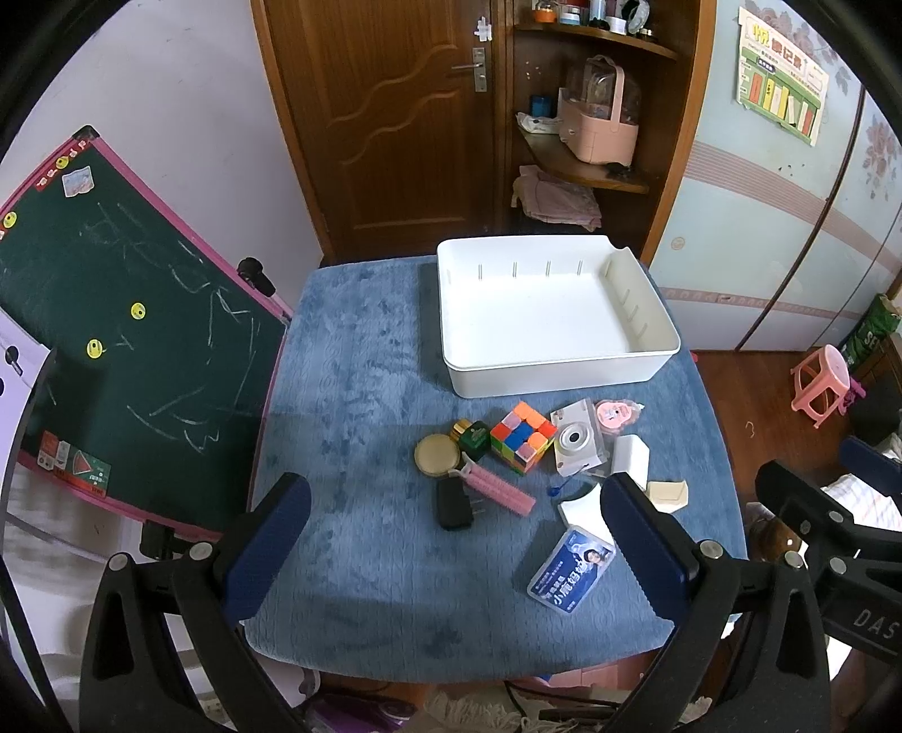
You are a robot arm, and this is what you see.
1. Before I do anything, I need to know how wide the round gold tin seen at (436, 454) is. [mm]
About 53 mm
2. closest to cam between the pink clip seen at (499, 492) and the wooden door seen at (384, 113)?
The pink clip
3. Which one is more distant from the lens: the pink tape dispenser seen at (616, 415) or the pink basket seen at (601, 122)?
The pink basket
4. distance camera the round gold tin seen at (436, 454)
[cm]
About 40 cm
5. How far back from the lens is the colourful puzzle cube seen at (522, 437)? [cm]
About 37 cm
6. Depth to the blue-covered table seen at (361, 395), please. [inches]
About 18 in
